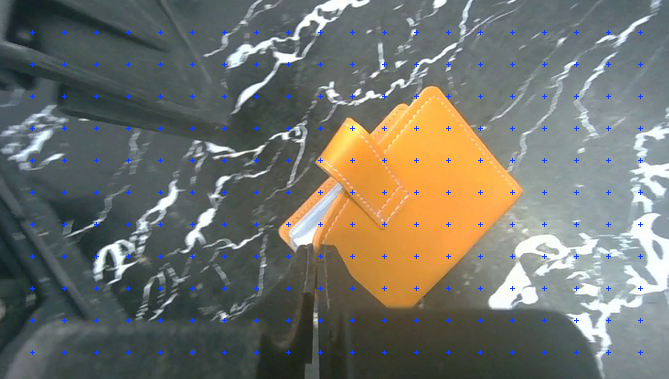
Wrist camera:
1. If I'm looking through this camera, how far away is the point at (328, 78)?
24.8 centimetres or so.
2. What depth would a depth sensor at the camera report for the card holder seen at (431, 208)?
Its depth is about 16.8 centimetres.
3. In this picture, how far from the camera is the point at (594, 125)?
I'd say 20.1 centimetres.
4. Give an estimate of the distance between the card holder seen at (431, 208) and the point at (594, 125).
Best guess: 10.3 centimetres.
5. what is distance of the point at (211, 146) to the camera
Approximately 26.5 centimetres.
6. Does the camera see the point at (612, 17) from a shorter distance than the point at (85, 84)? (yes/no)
no
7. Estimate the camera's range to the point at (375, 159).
About 15.6 centimetres from the camera.
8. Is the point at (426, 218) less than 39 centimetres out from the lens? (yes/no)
yes
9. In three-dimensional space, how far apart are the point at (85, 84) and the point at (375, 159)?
My estimate is 10.9 centimetres.
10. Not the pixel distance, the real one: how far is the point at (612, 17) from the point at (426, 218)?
Straight line: 14.8 centimetres.
